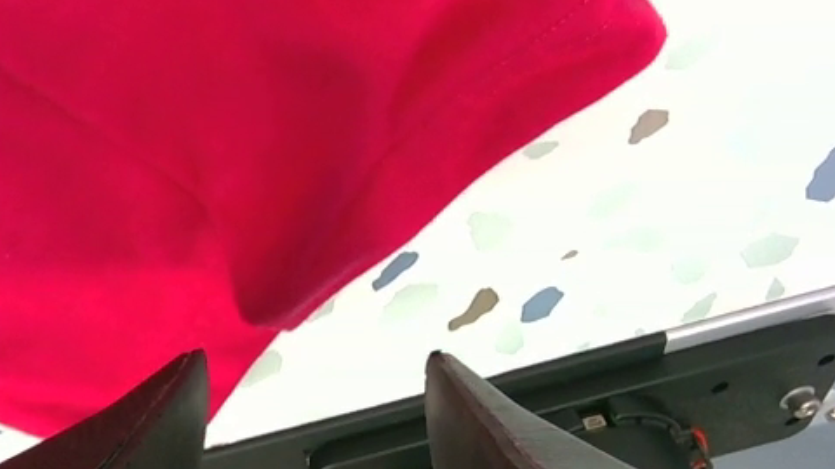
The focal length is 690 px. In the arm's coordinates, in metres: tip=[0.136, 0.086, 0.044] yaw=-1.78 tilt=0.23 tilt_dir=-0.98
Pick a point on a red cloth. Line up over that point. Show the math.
Red cloth: pixel (93, 117)
Where the gripper would land: (293, 264)
Error right in the image: about -0.041 m
Error up in the image: about 0.045 m
Image right, in the arm's axes = (cos(yaw), sin(yaw)) = (cos(-1.78), sin(-1.78)) = (-0.208, -0.978)
Image up, in the arm's axes = (-sin(yaw), cos(yaw)) = (0.978, -0.208)
Move = error right * image right + error up * image up = -0.041 * (-0.208, -0.978) + 0.045 * (0.978, -0.208) = (0.053, 0.031) m
Target = tip + move = (0.136, 0.086) + (0.053, 0.031) = (0.189, 0.117) m
Length of the move = sqrt(0.053^2 + 0.031^2) = 0.061 m
Lined up to begin with (within 0.02 m)? 0.061 >= 0.02, so no
